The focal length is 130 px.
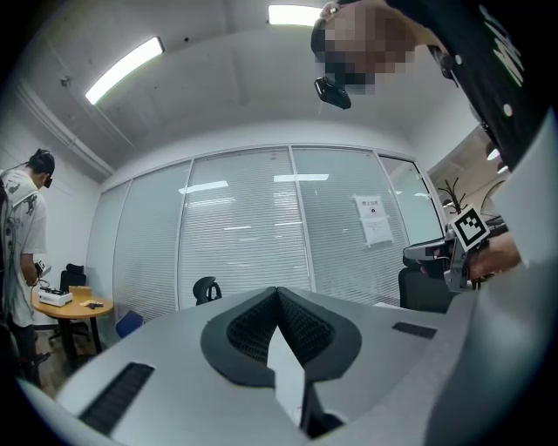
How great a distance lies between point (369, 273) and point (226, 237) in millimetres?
1208

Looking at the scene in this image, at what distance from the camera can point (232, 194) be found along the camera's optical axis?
3.714 feet

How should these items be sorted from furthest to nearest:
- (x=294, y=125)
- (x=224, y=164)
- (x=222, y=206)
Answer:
(x=294, y=125)
(x=224, y=164)
(x=222, y=206)

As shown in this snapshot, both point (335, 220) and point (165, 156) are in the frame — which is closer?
point (335, 220)

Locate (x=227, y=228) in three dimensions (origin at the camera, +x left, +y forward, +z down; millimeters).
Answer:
(406, 1033, 52)

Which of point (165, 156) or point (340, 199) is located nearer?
point (340, 199)

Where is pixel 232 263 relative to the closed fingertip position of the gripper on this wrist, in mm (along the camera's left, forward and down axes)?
(346, 835, 260)

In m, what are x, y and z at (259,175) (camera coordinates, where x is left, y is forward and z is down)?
(0.165, 1.197, -0.445)

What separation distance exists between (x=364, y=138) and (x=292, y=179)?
4.388ft

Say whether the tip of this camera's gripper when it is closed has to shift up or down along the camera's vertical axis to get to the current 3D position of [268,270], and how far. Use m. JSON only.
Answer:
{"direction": "down", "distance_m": 0.302}

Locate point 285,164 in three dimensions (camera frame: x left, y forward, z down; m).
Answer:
(-0.086, 1.241, -0.581)

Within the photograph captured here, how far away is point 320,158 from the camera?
4.199 ft

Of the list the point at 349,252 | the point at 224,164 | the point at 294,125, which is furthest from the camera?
the point at 294,125

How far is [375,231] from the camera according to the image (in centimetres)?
101.9

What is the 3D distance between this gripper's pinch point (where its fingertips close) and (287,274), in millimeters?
878

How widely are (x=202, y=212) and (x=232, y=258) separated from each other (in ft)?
1.625

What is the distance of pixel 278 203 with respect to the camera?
43.39 inches

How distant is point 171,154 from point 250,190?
4.284 ft

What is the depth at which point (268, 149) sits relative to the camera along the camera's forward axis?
1308mm

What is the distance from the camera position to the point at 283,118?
1.505m

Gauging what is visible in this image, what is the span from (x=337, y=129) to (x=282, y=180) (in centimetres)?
118.5

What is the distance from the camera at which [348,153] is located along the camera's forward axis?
1317mm

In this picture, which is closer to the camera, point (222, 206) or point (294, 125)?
point (222, 206)

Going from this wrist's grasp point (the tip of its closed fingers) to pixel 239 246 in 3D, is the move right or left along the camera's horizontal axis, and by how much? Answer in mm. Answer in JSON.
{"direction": "left", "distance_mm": 299}

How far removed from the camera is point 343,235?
40.00 inches

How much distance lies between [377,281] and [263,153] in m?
1.619

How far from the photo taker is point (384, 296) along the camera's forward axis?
0.840 meters
